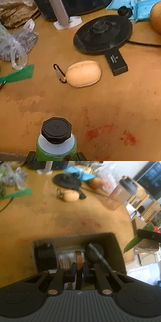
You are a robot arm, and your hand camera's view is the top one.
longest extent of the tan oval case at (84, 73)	71 millimeters
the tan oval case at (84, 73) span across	50 millimeters
